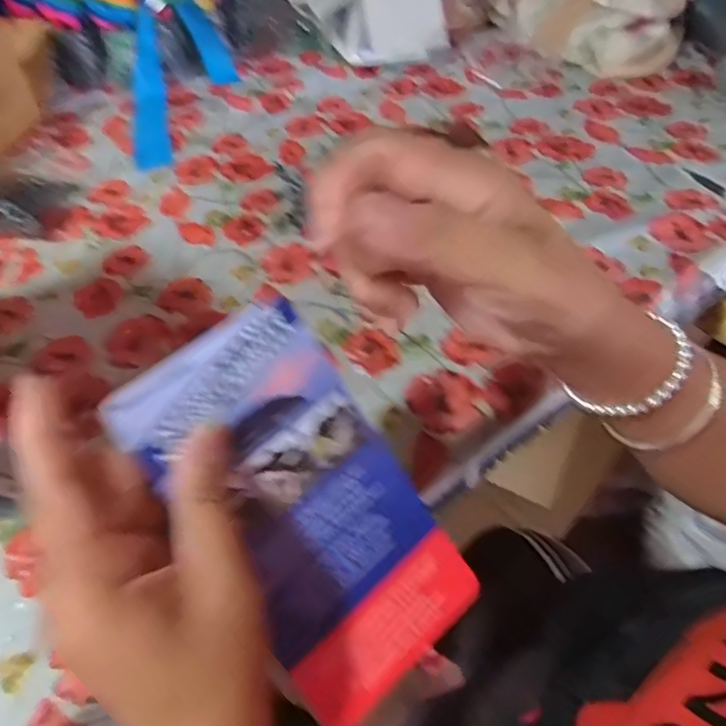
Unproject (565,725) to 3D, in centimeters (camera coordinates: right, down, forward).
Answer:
(10.2, 18.5, 30.3)

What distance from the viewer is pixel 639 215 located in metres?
0.47

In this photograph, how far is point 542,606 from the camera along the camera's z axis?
1.359ft

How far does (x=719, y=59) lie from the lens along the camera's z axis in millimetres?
620

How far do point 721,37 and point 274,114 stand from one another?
1.716 feet

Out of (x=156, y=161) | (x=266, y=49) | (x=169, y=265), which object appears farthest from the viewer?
(x=266, y=49)

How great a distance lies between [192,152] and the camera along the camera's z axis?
540mm

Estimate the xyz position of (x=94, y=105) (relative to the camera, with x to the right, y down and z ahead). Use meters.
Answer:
(-0.309, -0.297, 0.593)

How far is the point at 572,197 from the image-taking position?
491mm

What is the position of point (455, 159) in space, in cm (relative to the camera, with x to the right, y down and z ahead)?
(3.0, -6.6, 17.6)

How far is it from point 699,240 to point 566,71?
0.32m

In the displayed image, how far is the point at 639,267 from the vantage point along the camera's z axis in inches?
17.04

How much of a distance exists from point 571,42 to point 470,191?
59.7cm

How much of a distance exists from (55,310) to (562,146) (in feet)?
1.58

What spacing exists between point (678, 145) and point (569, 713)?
0.50 meters

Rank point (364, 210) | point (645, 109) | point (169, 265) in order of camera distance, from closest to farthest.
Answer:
point (364, 210)
point (169, 265)
point (645, 109)

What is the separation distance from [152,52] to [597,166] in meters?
0.50

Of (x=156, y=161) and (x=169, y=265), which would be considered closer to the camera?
(x=169, y=265)

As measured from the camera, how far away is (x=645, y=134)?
1.803 ft

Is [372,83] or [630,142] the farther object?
[372,83]

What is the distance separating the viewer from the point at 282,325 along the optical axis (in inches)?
9.54

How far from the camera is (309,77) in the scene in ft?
2.09

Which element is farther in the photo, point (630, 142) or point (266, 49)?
point (266, 49)
